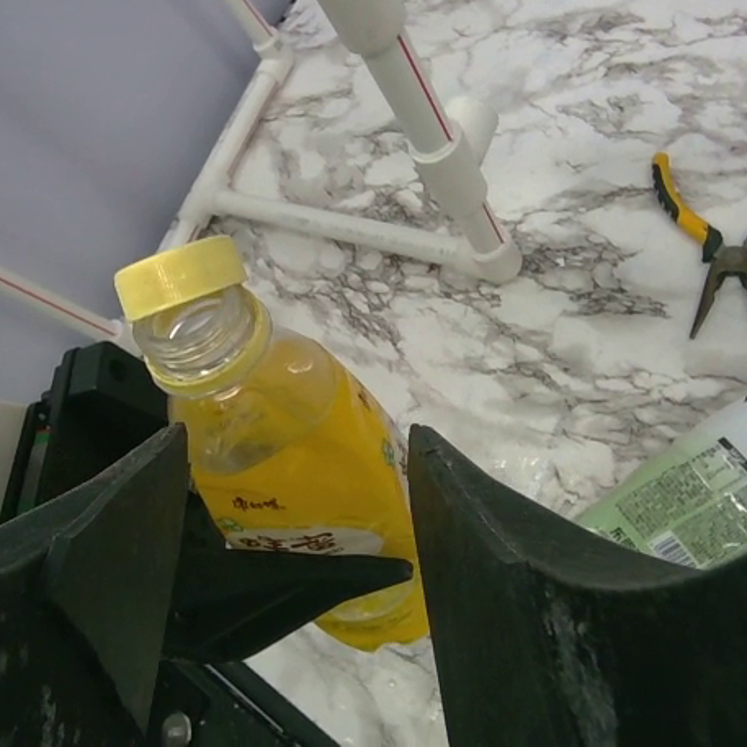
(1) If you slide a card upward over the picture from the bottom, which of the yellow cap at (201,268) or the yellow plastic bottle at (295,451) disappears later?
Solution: The yellow cap
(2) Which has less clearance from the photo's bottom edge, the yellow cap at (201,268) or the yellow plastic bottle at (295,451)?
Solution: The yellow plastic bottle
